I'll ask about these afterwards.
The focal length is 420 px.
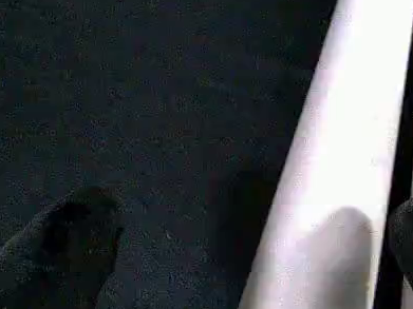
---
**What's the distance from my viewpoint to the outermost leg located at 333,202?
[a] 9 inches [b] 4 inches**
b

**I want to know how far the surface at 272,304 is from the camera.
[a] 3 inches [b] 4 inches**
b

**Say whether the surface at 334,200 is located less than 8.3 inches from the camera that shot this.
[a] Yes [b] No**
a

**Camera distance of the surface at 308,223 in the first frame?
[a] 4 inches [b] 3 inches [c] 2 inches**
a

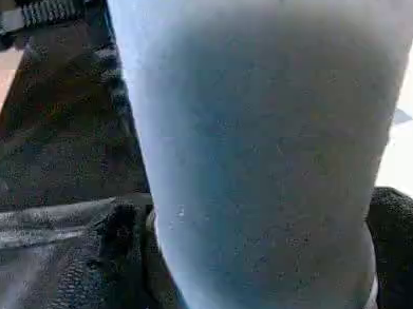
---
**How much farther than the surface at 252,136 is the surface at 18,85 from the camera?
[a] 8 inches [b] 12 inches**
a

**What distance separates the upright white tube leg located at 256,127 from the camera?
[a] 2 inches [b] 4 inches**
a

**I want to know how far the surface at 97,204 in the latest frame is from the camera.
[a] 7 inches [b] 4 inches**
a

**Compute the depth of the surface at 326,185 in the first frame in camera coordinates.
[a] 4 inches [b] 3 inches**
a

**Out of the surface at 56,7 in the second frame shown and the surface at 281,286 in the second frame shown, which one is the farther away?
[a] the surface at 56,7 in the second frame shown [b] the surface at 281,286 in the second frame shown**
a

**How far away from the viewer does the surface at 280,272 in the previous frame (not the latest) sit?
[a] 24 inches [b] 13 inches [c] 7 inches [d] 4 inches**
d

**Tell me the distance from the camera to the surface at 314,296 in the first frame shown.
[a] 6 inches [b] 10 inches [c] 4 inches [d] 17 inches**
c

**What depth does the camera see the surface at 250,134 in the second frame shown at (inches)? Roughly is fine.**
2 inches

